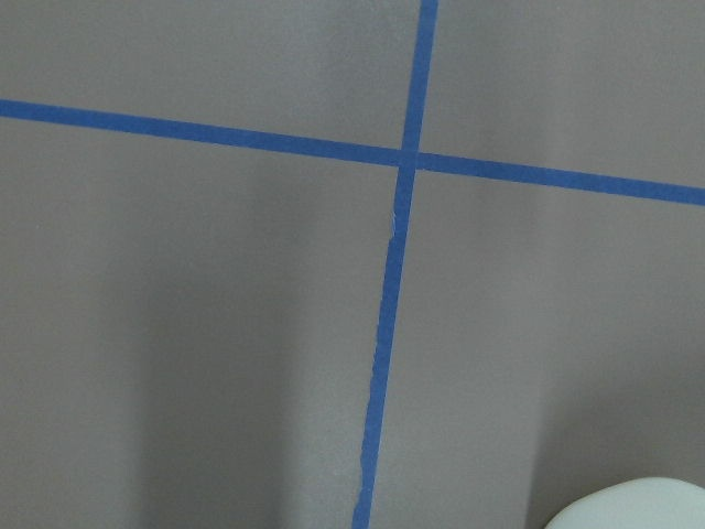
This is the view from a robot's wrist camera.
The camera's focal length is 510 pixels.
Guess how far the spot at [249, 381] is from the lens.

300 millimeters.

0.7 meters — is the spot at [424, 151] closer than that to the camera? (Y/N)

Y.

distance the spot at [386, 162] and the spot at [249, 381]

151 millimeters.

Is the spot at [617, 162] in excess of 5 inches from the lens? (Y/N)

Y.

